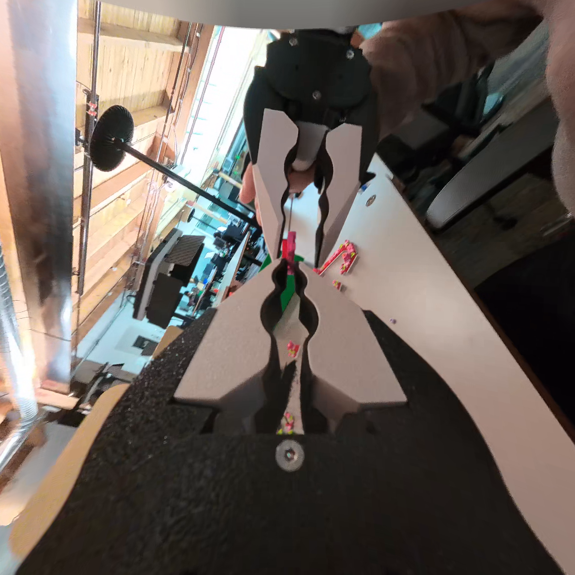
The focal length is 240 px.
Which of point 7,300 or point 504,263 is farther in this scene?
point 7,300

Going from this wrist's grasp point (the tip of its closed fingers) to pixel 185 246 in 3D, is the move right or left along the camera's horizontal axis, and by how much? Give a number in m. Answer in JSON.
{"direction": "left", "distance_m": 0.311}

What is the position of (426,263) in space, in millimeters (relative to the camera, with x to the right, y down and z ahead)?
(223, -39, 387)

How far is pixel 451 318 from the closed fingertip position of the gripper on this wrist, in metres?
0.271

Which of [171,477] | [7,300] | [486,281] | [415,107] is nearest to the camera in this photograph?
[171,477]

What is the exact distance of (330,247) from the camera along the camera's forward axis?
165 millimetres

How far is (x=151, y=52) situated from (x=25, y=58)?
12.250 feet

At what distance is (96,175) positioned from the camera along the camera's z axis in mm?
4394

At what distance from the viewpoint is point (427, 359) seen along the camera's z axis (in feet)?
1.034

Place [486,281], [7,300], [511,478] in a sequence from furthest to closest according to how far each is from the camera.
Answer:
[7,300] > [486,281] > [511,478]

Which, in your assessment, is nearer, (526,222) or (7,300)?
(526,222)

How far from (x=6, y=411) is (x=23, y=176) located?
527.9 centimetres

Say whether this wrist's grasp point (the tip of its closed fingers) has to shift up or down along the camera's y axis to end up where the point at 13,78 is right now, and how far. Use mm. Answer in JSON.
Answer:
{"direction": "up", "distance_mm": 1396}

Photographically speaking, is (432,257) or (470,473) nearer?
(470,473)

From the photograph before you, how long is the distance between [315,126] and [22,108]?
275.2 cm

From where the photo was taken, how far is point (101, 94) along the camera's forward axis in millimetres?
3569

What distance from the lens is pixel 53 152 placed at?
1.941 meters

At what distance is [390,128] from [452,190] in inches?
9.18

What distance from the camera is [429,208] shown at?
0.455 metres

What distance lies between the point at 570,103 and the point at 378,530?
290mm

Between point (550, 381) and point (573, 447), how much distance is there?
142mm

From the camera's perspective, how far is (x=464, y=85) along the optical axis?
3.069 ft

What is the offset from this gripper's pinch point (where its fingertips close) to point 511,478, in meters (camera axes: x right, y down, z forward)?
(0.190, 0.177, 0.053)

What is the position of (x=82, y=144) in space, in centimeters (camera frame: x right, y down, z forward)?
(-274.9, -191.6, 324.0)

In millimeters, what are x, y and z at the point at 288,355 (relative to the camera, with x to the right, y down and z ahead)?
(2, 185, 653)

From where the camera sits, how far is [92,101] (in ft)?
9.273

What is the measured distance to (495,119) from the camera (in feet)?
4.759
